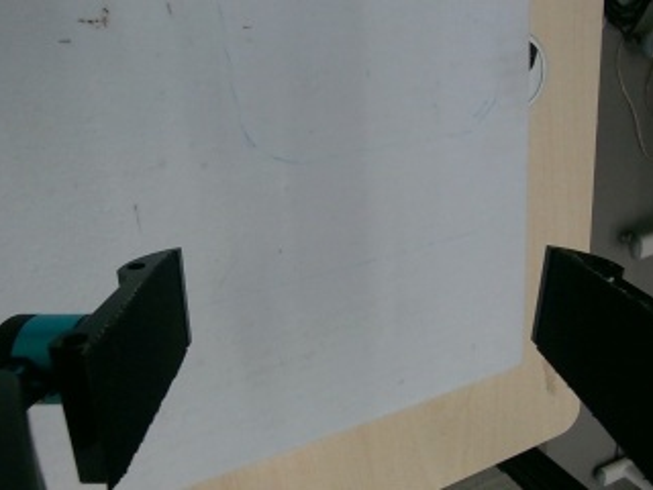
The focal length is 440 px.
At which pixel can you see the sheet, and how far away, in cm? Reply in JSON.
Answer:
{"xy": [219, 184], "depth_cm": 24.6}

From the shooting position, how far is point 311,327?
0.950 feet

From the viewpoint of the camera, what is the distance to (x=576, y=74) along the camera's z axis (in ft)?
1.15

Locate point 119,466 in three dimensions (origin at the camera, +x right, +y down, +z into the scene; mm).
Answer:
(-34, 36, 70)

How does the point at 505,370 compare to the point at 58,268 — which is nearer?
the point at 58,268

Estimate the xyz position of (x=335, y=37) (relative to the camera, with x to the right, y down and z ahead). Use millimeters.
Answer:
(5, -118, 252)

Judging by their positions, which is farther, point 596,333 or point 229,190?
point 229,190

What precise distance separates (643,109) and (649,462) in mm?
1543

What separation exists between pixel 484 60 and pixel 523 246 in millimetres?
140

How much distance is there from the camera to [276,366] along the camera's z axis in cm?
28.6

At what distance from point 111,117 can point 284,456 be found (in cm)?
25.5

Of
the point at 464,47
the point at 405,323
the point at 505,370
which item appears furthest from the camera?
the point at 505,370

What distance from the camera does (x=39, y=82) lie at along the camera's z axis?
0.20 metres

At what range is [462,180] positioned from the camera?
0.31 m

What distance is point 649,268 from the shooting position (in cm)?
145.4

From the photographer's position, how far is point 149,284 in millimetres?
84

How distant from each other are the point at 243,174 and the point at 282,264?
59mm

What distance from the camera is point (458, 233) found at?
31.7 cm
